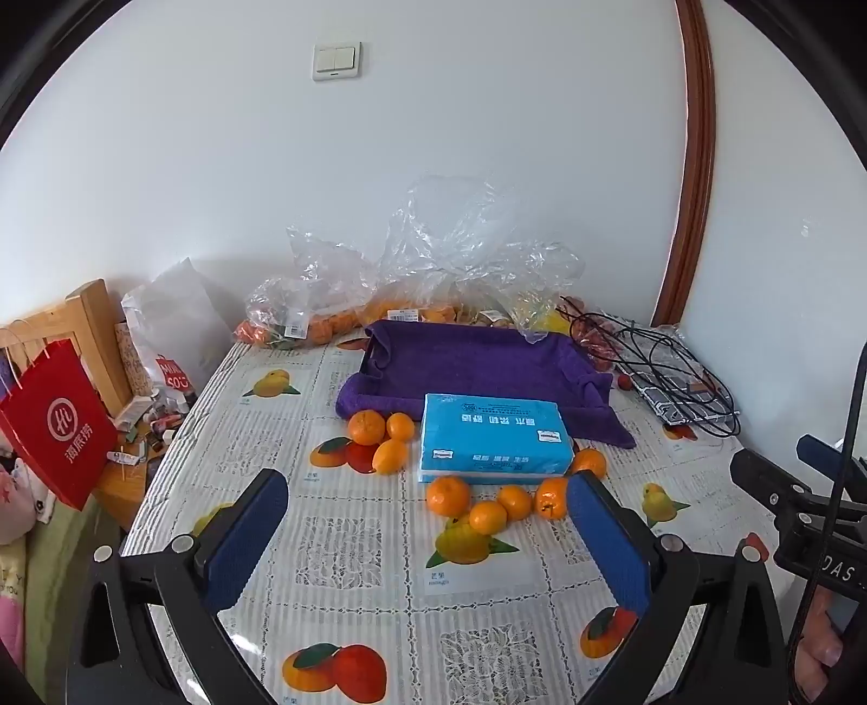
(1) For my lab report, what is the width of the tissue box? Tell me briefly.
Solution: Somewhere near 9.2 cm.
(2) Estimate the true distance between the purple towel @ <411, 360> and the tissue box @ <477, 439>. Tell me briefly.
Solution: Roughly 23.3 cm in a straight line.
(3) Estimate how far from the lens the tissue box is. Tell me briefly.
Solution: Its depth is about 31.7 cm.
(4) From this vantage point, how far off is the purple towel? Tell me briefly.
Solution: I'd say 52.0 cm.
